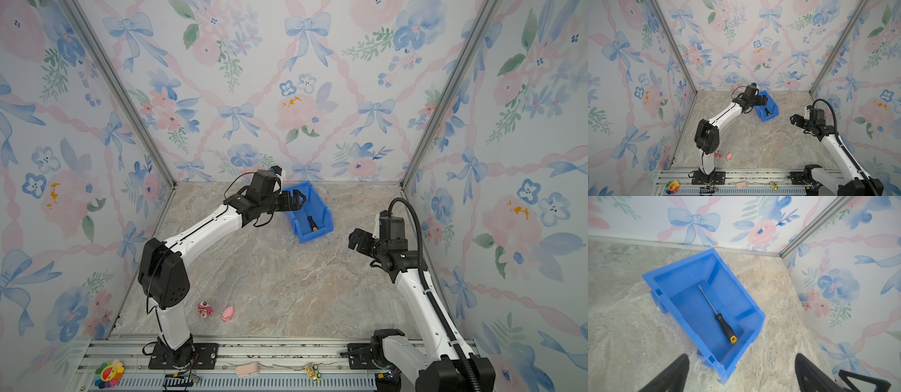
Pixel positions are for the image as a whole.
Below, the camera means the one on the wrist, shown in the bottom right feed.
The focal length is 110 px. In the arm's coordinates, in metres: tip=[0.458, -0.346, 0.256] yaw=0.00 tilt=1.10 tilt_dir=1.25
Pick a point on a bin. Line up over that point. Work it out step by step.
Bin: pixel (682, 305)
Spot straight below the gripper: (706, 361)
Offset right in the image ≈ -0.054 m
Offset up in the image ≈ 0.115 m
Image right, in the arm's axes = (cos(yaw), sin(yaw)) = (cos(0.00), sin(0.00)) = (1.000, 0.000)
Image up, in the arm's axes = (-sin(yaw), cos(yaw)) = (0.000, 1.000)
Move = offset right × image right + offset up × image up = -0.054 × (1.000, 0.000) + 0.115 × (0.000, 1.000) = (-0.054, 0.115) m
Target = tip + move = (0.458, -0.346) + (-0.054, 0.115) = (0.404, -0.231) m
Length of the move = √((-0.054)² + 0.115²) = 0.127 m
Lined up before the move (within 0.02 m)? 0.127 ≥ 0.02, so no
